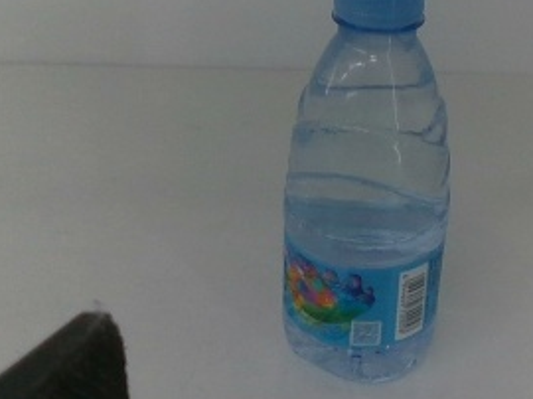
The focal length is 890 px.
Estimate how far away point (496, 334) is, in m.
0.40
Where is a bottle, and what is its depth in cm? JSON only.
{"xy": [368, 160], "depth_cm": 32.5}
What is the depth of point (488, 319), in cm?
41.0
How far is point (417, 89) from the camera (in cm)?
32.5
